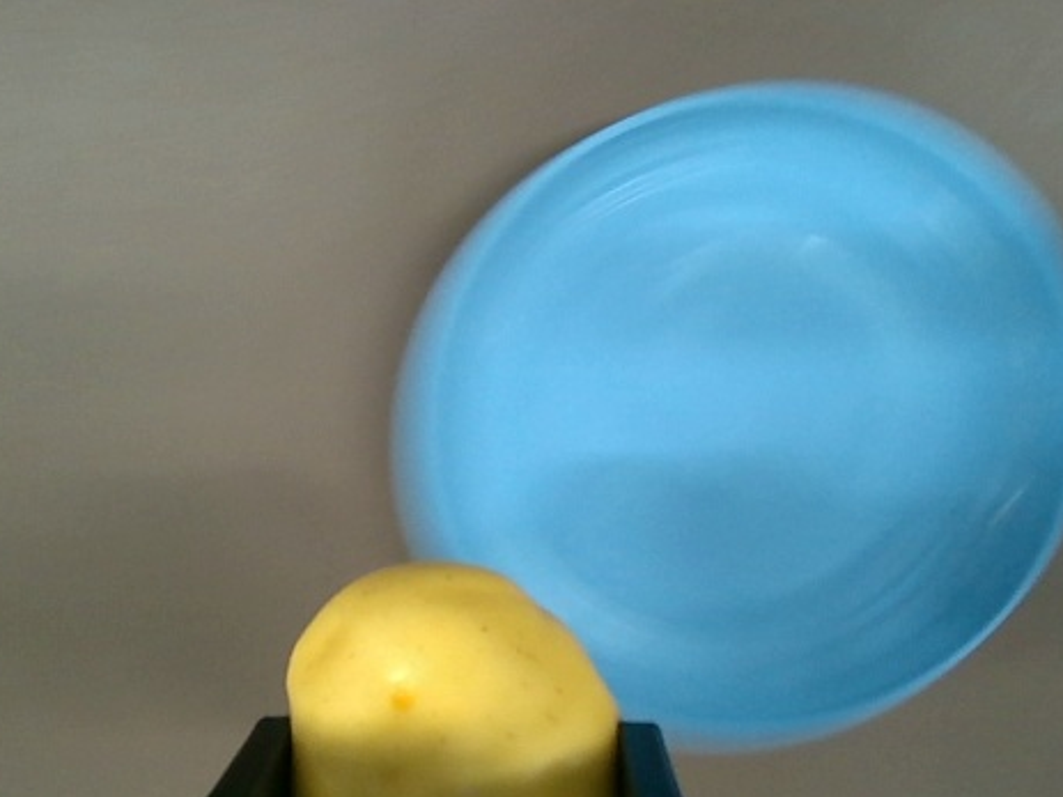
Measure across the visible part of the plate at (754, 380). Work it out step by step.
Physical size ≈ 19.6 cm
Edge pixels: (504, 197), (1020, 596)
Size in the image = √((1020 − 504)² + (596 − 197)²) = 652 px
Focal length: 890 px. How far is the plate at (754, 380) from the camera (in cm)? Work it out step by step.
Distance from the camera = focal length × physical size ÷ size in the image = 890 × 19.6 ÷ 652 = 26.8 cm
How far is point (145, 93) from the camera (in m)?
0.254
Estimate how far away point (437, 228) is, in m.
0.263
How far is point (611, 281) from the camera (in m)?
0.256
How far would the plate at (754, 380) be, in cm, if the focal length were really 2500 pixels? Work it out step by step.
Distance from the camera = focal length × physical size ÷ size in the image = 2500 × 19.6 ÷ 652 = 75.2 cm
